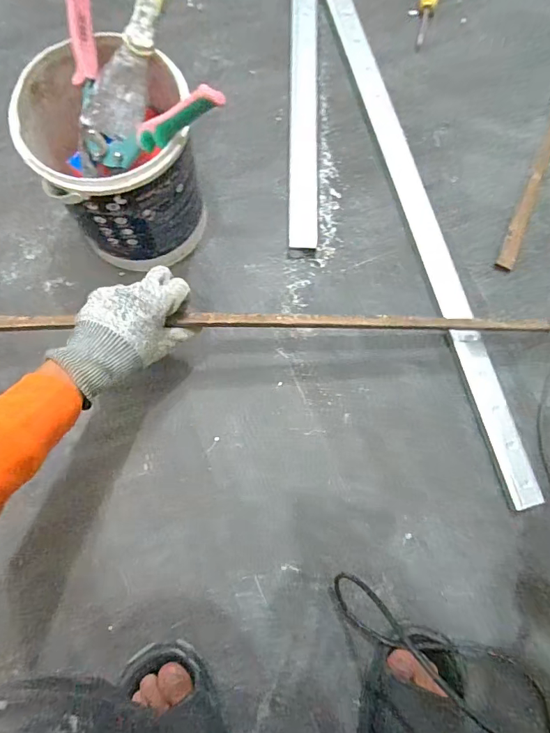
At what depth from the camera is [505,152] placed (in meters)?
0.698

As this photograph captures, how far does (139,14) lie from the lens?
45.9 centimetres

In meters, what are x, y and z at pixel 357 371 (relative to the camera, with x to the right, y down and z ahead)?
(0.116, 0.009, 0.607)

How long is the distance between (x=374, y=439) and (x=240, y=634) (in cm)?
30.6

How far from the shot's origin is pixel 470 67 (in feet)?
2.423

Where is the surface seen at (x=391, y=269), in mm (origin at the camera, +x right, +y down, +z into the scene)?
(168, -137, 637)

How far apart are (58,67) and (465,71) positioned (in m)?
0.613

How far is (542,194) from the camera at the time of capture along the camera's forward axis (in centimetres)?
68.5

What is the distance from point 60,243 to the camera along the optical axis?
0.626 metres

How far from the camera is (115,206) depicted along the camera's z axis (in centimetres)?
48.3

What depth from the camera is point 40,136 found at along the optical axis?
527mm

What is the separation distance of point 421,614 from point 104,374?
1.599ft

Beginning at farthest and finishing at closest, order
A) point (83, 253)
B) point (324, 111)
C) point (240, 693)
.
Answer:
point (324, 111) > point (83, 253) > point (240, 693)

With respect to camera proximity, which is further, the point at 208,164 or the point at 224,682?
the point at 208,164

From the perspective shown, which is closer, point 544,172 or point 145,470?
point 145,470

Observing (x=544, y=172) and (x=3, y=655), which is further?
(x=544, y=172)

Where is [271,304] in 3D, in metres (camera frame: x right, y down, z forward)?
(-0.005, -0.086, 0.625)

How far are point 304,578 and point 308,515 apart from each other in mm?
79

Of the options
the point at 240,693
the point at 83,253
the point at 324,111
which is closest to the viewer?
the point at 240,693

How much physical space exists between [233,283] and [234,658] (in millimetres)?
493

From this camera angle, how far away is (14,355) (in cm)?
61.9

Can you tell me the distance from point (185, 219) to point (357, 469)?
0.403 metres

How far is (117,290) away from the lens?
444 mm
